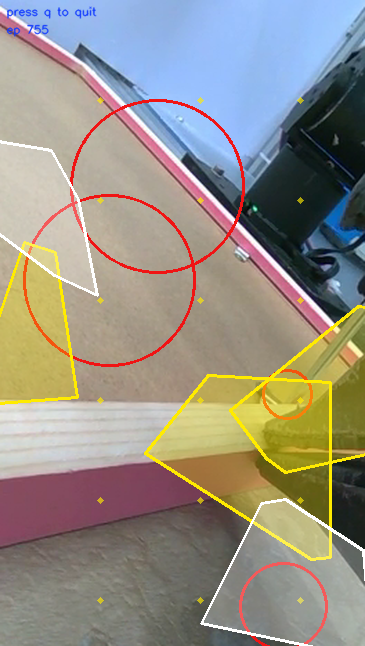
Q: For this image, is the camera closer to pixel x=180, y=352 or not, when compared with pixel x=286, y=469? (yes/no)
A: No
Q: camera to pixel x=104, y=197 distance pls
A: 9.6 inches
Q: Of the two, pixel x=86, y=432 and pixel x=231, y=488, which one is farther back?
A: Pixel x=231, y=488
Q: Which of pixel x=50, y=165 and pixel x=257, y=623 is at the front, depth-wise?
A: Pixel x=257, y=623
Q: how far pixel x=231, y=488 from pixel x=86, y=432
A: 2.3 inches
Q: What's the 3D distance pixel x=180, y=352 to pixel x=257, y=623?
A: 3.3 inches
